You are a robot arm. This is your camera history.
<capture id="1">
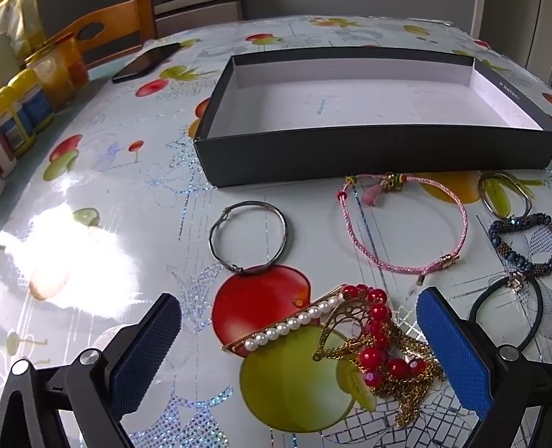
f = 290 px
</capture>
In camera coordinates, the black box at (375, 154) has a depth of 175 millimetres.
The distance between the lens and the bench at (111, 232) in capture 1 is 186 millimetres.
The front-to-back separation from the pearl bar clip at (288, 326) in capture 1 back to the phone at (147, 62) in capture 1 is 298 millimetres.
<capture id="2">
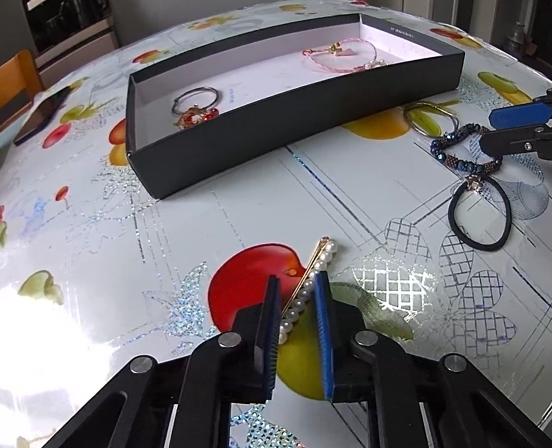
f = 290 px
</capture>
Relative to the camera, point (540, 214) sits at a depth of 129 millimetres.
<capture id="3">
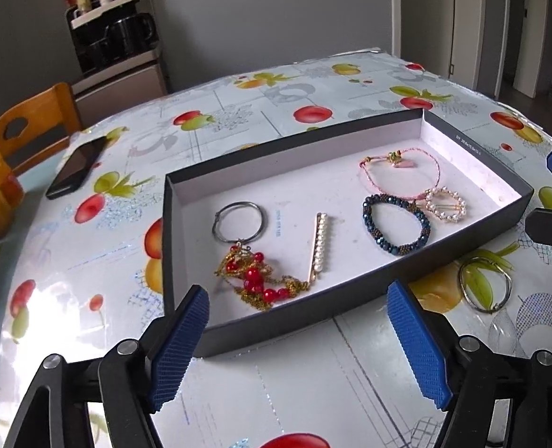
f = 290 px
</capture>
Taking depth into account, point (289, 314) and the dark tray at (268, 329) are 19 millimetres apart.
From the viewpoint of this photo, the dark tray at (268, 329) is 167 millimetres away.
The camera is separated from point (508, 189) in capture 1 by 167 millimetres.
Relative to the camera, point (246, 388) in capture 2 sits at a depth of 67 millimetres.
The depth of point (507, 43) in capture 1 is 1314 millimetres.
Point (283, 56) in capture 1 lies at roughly 273 millimetres from the camera.
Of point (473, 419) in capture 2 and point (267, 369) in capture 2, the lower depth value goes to point (473, 419) in capture 2.
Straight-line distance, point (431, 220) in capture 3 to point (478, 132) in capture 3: 206 millimetres.
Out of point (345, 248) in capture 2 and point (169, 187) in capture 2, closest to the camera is point (345, 248) in capture 2.
